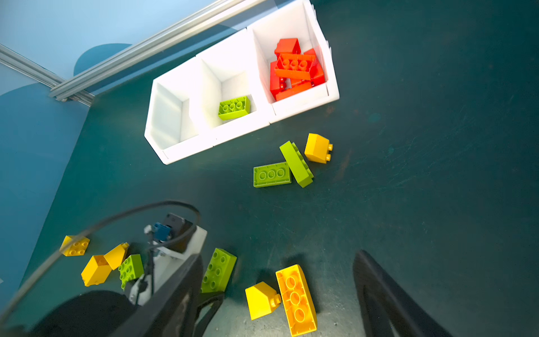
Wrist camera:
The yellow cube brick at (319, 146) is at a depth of 29 centimetres.
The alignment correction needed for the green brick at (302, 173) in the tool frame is 4 centimetres to the right and 5 centimetres down.
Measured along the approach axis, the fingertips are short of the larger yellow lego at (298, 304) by 7 centimetres.
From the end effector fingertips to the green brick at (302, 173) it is 19 centimetres.
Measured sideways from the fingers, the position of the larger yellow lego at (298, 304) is 3 centimetres to the right.
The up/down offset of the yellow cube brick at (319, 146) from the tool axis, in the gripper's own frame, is 2 centimetres down.
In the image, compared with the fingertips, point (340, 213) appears higher.
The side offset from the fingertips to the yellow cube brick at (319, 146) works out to 7 centimetres to the right.
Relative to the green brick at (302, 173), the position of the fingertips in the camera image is lower.
